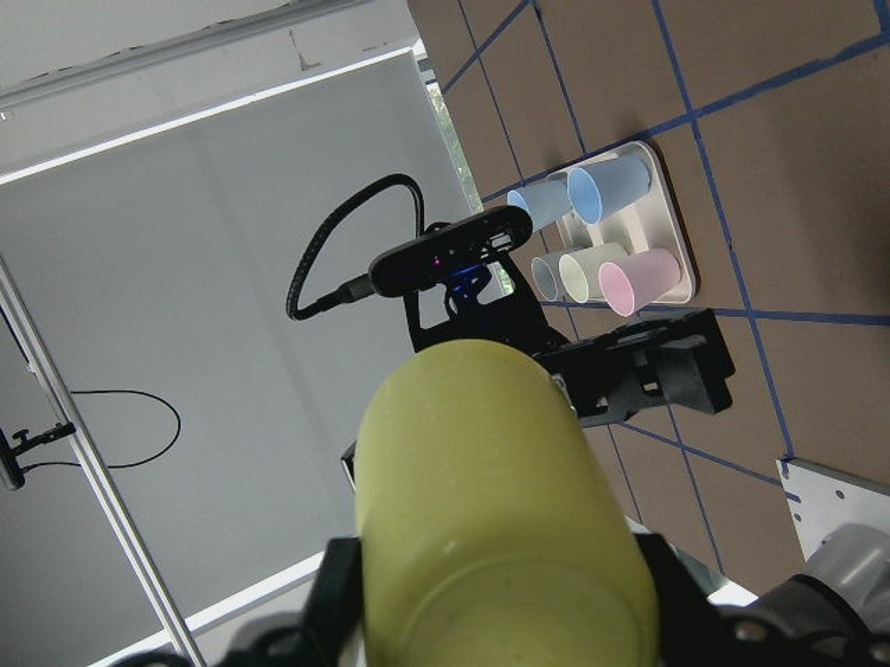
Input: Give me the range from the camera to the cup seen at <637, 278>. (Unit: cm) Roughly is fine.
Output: 82 cm
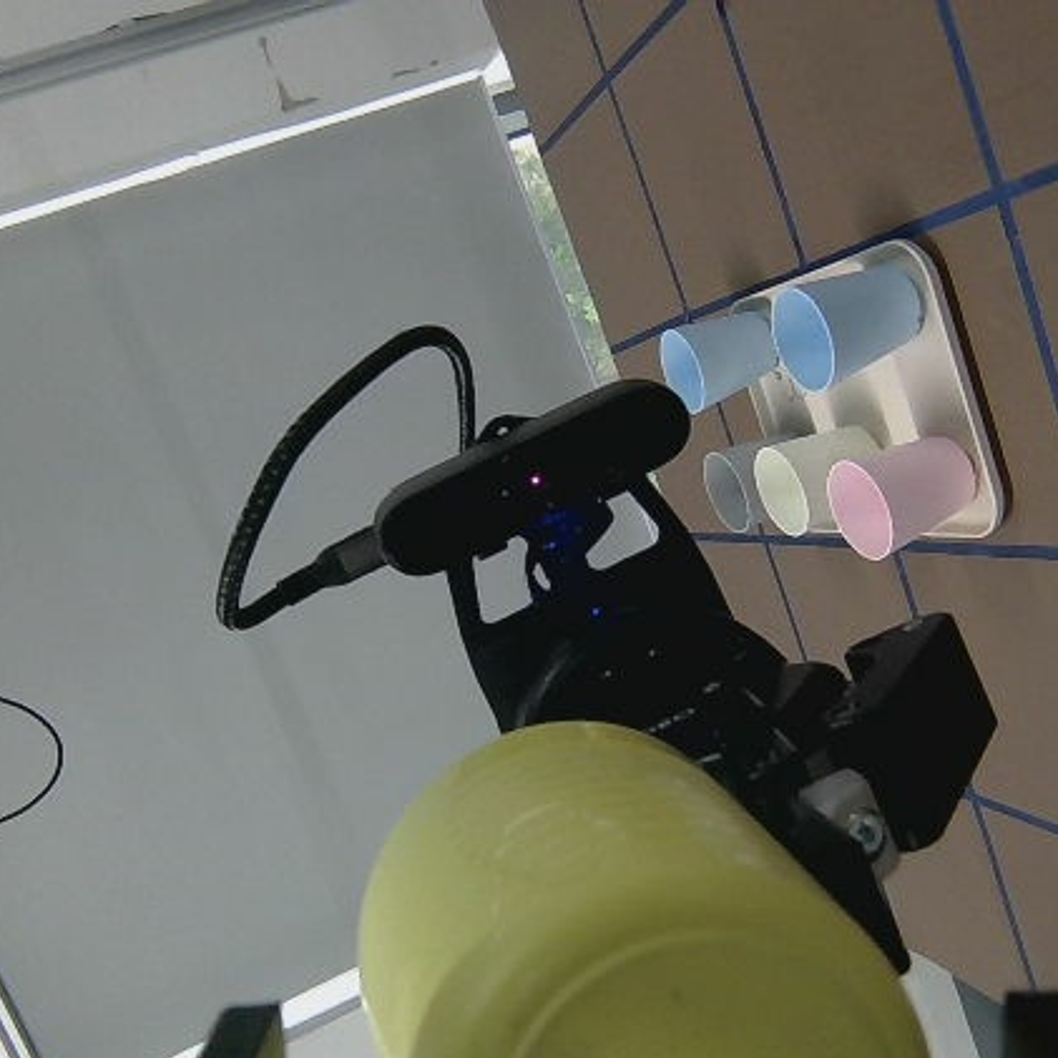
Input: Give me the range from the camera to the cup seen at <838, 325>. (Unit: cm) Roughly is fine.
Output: 79 cm
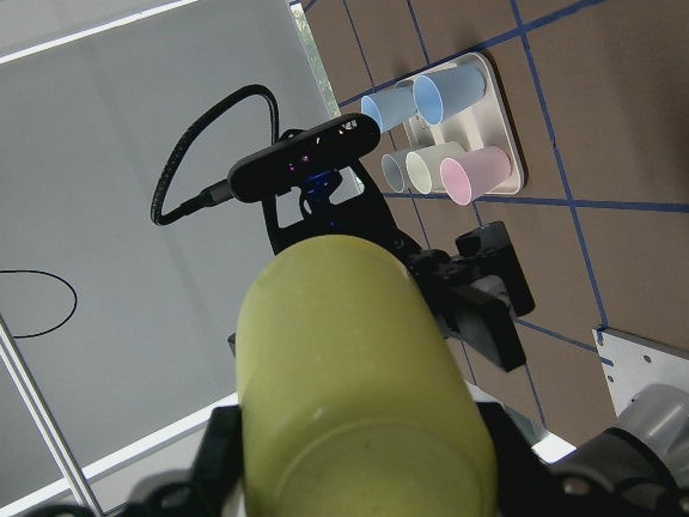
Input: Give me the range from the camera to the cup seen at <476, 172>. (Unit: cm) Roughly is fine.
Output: 81 cm
